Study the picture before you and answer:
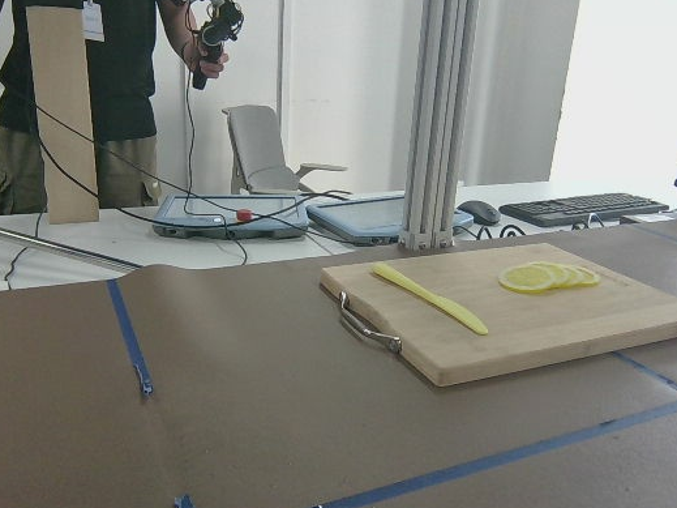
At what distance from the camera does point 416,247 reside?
0.78m

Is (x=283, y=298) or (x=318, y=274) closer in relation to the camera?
(x=283, y=298)

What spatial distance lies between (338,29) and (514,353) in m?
2.45

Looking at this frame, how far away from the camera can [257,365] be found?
497mm

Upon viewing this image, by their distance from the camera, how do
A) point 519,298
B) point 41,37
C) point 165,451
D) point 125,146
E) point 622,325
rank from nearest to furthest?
1. point 165,451
2. point 622,325
3. point 519,298
4. point 41,37
5. point 125,146

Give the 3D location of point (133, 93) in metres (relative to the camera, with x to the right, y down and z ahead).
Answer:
(-0.519, -0.407, 1.527)

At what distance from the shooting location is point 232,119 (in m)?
2.14

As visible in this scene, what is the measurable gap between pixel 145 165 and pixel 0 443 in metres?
1.29

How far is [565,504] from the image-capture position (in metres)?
0.36

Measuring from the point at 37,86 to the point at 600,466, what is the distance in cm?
108.8

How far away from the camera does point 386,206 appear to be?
130.9cm

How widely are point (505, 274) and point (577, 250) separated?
236 mm

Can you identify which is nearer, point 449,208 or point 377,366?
point 377,366

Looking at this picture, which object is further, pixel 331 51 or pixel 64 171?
pixel 331 51

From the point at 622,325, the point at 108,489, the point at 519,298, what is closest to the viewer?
the point at 108,489

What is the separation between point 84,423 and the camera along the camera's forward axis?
0.41 meters

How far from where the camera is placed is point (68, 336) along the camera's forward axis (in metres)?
0.52

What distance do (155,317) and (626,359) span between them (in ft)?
1.41

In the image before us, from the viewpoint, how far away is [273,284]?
665mm

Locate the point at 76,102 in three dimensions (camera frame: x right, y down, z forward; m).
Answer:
(-0.491, -0.283, 1.124)

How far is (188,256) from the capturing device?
1.03 m

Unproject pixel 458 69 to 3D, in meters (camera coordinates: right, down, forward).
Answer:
(0.142, -0.218, 0.725)

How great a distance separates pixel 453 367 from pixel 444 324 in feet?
0.25
